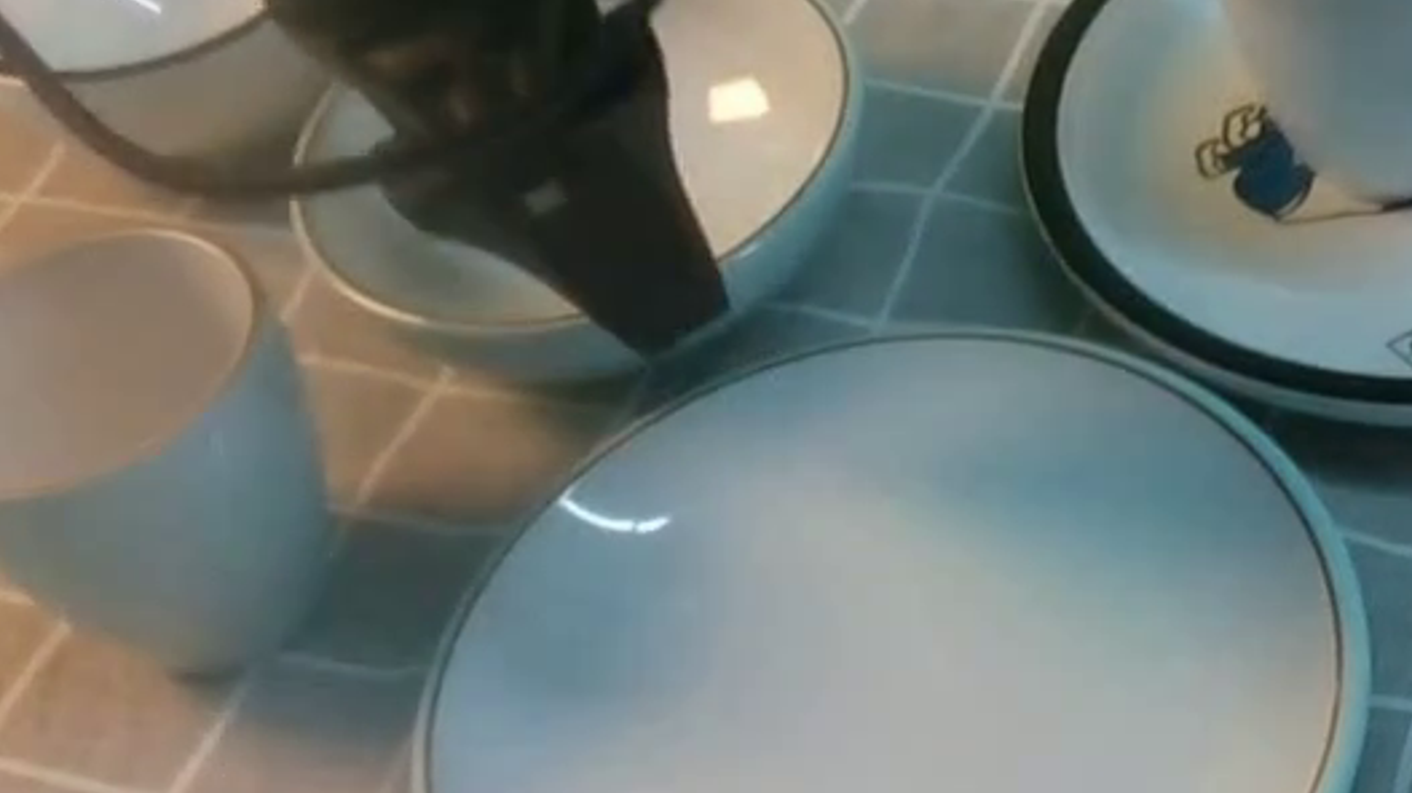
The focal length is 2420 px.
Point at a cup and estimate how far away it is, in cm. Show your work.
Pixel: (95, 408)
Edge pixels: (9, 578), (272, 315)
Size in pixels = √((272 - 9)² + (578 - 315)²) = 372 px
Physical size ≈ 7.2 cm
Depth = focal length × physical size / size in pixels = 2420 × 7.2 / 372 = 46.8 cm
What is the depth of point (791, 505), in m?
0.503
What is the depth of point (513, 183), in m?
0.445
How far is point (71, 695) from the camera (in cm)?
51.4
